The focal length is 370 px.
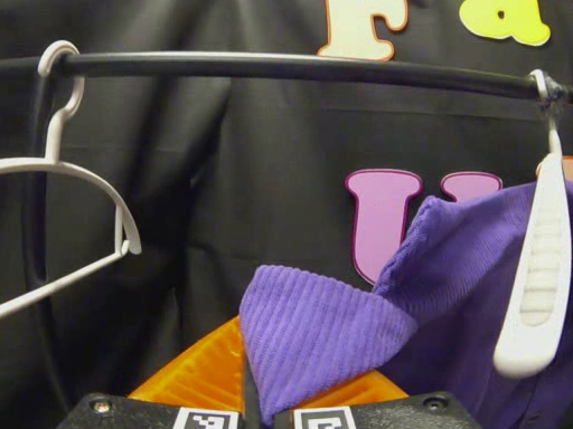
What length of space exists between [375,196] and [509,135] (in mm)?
307

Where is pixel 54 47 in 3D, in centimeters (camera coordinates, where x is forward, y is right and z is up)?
(16.2, -14.3, 10.9)

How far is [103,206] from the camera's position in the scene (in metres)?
0.474

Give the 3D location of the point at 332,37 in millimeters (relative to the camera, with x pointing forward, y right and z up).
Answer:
(673, 106, 425)

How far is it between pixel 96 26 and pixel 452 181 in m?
0.683

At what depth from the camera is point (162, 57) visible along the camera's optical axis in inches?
7.21

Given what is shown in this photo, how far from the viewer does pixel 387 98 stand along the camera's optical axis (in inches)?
25.30

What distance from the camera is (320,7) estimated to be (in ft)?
2.223

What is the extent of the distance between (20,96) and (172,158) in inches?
12.05

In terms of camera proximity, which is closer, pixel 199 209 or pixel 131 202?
pixel 131 202

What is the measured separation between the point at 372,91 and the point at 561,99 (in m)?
0.480

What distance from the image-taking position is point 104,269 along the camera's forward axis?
0.505 metres

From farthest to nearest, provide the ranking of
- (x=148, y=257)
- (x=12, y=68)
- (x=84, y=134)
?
(x=148, y=257) > (x=84, y=134) > (x=12, y=68)

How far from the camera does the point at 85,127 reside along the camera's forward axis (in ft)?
1.411

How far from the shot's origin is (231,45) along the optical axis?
0.728m

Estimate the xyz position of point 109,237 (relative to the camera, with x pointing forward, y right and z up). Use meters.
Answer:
(0.492, -0.263, -0.049)

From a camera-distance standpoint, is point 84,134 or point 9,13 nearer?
point 9,13

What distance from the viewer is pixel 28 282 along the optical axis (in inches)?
7.39

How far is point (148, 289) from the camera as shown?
2.016 feet

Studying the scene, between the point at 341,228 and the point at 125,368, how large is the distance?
0.504m

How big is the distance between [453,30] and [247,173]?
0.566m

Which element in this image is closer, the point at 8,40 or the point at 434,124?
the point at 8,40

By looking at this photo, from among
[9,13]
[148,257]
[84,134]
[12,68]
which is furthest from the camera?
[148,257]
